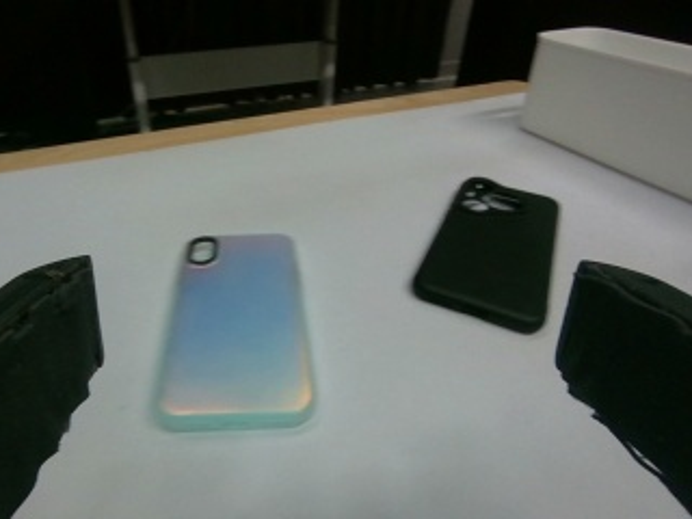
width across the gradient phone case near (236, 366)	0.073 m
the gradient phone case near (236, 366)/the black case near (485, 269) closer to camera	the gradient phone case
